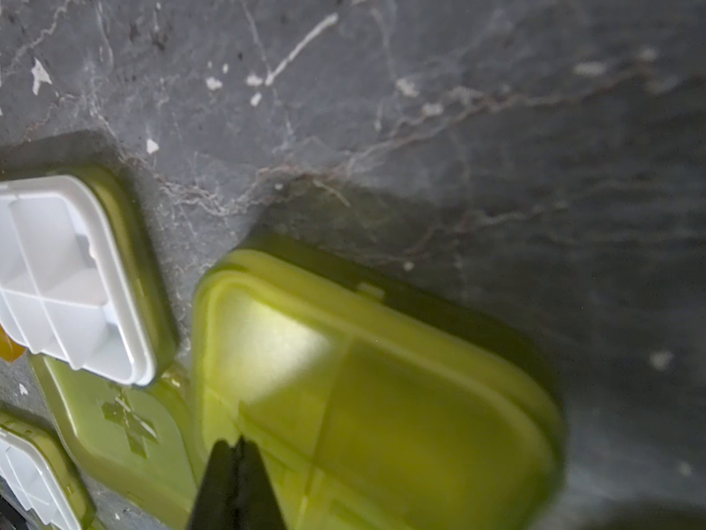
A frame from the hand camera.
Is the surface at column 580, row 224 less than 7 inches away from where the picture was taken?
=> Yes.
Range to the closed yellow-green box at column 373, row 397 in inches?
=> Approximately 3.2 inches.
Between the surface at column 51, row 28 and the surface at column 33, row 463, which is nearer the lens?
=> The surface at column 51, row 28.
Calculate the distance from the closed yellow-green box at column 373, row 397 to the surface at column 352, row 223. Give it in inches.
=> Approximately 1.3 inches.
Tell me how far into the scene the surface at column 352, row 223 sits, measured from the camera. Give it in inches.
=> Approximately 3.5 inches.
